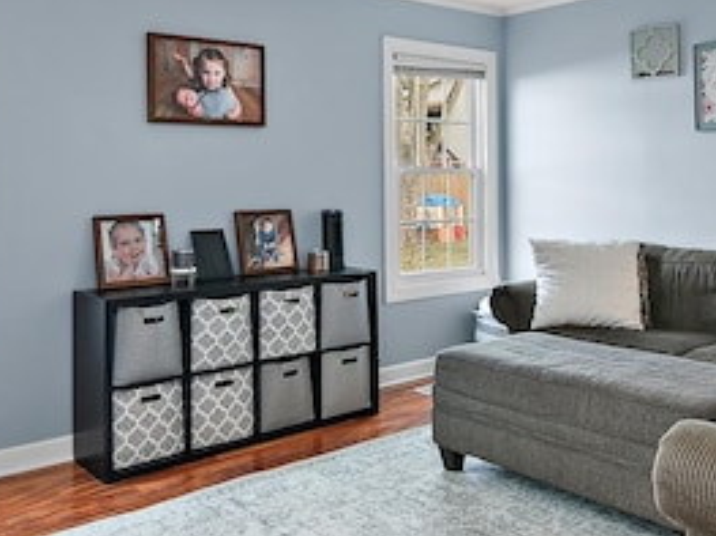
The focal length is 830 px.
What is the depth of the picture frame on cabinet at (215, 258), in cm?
404.7
